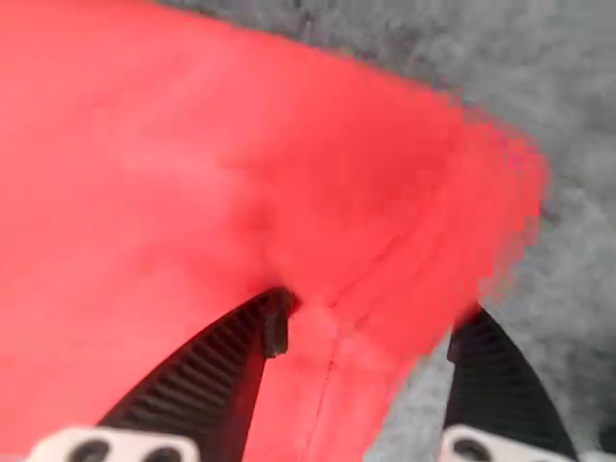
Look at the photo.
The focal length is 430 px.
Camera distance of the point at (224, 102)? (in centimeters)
10.2

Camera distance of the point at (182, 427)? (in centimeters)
8.0

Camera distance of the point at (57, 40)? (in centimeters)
9.4

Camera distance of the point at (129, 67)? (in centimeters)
9.8

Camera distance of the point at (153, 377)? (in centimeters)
9.1

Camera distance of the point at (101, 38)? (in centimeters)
9.4

